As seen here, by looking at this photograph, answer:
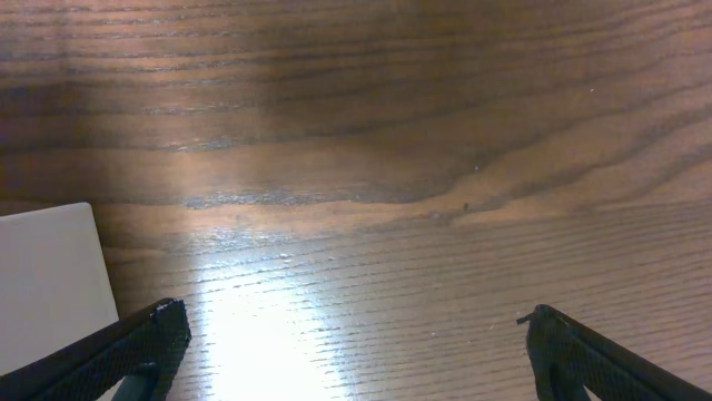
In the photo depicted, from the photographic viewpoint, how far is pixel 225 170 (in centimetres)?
16.8

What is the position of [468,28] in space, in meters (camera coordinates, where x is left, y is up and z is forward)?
(-0.055, 0.081, 0.171)

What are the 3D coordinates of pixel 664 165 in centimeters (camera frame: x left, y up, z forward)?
(-16.4, 1.8, 18.7)

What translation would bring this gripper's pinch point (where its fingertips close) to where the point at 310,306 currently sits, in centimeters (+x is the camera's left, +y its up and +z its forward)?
(2.0, -1.8, 8.3)

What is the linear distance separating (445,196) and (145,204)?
142mm

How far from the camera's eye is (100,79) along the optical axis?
0.159 m

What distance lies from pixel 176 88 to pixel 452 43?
130 mm

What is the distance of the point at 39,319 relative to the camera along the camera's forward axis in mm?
163

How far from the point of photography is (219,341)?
0.175m

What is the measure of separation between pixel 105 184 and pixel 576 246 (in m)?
0.234

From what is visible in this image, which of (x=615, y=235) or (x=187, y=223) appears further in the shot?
(x=615, y=235)

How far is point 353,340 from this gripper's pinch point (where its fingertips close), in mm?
94

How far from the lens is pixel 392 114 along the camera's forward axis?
0.172m

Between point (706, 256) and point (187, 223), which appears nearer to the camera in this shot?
point (187, 223)

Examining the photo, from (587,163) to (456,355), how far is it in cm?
12.0

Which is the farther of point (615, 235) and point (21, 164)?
point (615, 235)

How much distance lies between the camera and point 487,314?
0.613 feet

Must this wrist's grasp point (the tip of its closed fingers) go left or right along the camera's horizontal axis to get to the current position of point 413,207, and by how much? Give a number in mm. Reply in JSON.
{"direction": "right", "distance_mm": 30}

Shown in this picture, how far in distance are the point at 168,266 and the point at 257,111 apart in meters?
0.084

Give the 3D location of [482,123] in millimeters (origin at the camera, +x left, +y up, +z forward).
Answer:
(-63, 37, 176)

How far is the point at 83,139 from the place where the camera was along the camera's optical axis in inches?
6.32

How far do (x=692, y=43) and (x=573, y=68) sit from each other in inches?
2.54

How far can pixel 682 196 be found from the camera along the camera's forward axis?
0.190 metres

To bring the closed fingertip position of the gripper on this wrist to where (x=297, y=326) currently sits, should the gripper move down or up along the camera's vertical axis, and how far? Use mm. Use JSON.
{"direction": "down", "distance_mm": 28}

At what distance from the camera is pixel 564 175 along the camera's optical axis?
0.600 ft
